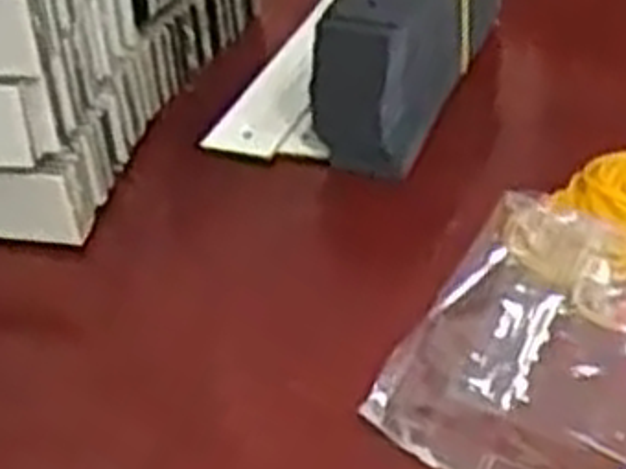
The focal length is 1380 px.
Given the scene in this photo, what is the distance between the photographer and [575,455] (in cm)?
41.7

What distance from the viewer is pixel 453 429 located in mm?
428

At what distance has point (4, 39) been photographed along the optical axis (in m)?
0.470

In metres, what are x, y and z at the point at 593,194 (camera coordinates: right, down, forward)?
(0.107, -0.015, 0.516)

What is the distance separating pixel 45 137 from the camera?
1.626 feet

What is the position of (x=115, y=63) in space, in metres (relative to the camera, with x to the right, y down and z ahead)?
(-0.076, -0.067, 0.543)

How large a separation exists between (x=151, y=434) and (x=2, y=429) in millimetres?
62

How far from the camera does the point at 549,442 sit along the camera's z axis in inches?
16.46

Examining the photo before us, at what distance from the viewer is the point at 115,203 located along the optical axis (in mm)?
559

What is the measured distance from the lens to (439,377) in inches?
17.19

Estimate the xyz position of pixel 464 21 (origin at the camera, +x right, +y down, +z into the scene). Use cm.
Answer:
(6.4, -9.0, 57.7)

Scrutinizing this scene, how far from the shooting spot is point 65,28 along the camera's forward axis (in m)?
0.499

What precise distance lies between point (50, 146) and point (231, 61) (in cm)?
14.5

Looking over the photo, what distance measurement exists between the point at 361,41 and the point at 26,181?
0.131 m

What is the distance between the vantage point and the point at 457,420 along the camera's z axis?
0.427 meters
